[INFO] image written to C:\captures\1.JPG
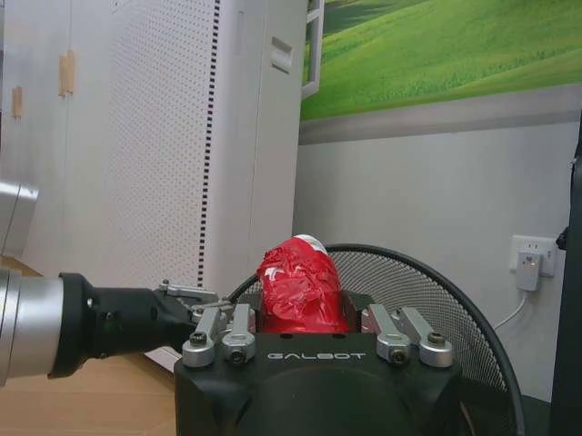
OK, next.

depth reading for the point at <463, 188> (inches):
36.1
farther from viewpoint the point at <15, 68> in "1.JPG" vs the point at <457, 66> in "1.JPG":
point at <15, 68> in "1.JPG"
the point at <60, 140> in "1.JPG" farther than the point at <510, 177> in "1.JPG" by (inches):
23.4
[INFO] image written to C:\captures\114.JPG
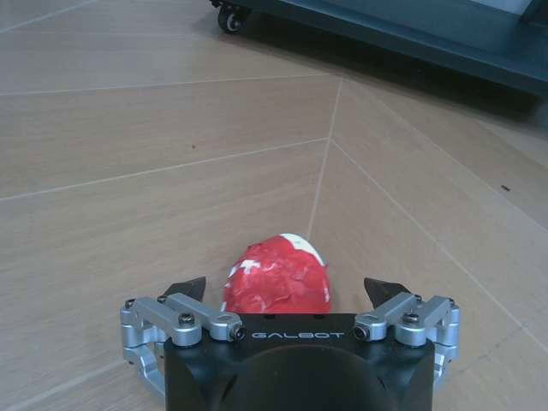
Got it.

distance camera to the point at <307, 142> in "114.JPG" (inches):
14.0
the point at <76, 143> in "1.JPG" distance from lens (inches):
52.2
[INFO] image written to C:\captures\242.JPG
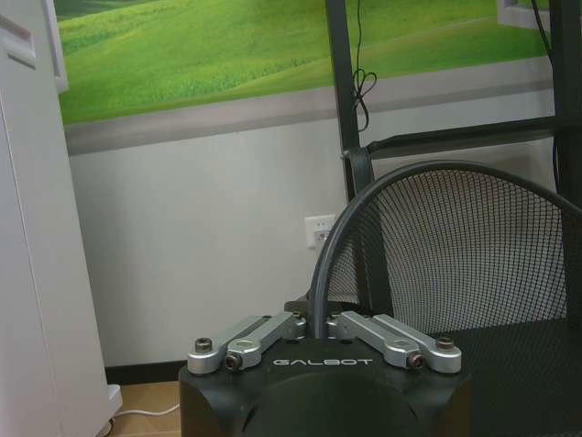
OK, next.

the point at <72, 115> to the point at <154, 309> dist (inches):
23.4
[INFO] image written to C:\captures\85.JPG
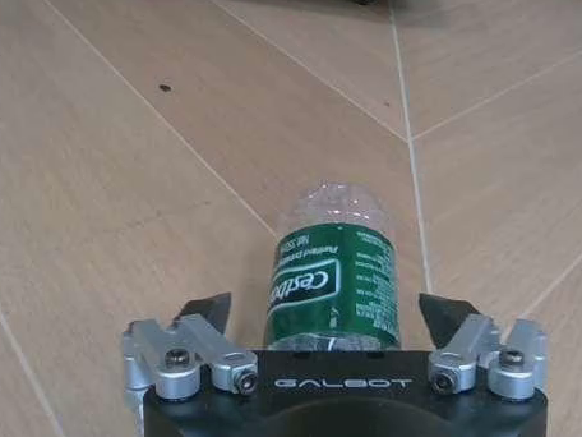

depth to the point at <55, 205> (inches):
11.1
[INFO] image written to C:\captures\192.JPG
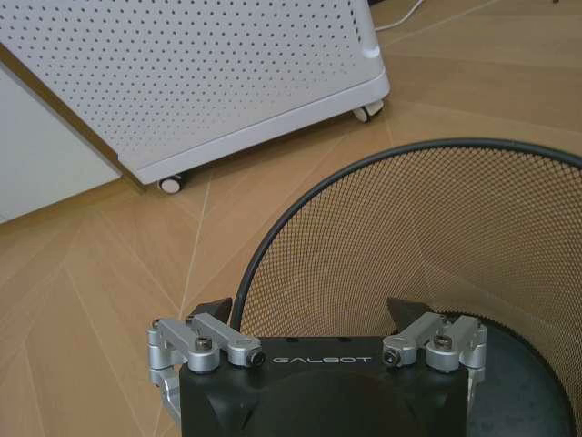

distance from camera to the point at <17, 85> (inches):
24.3
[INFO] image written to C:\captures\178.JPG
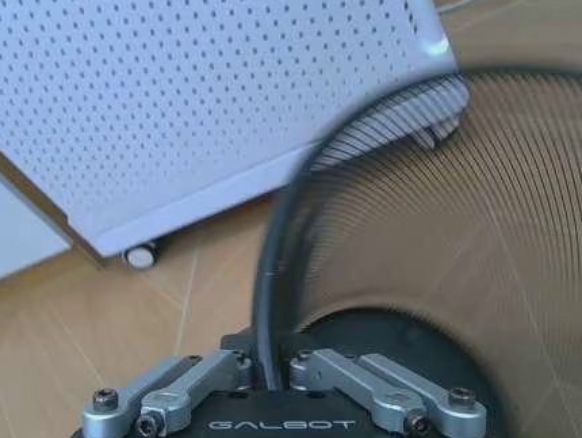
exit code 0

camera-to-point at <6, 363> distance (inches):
31.4
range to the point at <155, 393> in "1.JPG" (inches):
33.5
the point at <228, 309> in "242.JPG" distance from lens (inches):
40.9
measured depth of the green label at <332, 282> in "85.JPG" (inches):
8.3
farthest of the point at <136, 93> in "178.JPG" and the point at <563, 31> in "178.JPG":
point at <563, 31> in "178.JPG"
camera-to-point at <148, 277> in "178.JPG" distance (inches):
30.9
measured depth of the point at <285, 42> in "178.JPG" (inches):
21.9
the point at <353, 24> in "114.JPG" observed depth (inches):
16.2
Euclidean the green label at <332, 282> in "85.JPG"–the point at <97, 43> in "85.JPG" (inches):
12.4
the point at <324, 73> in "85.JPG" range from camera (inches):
16.5
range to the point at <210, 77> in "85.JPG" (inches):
15.5
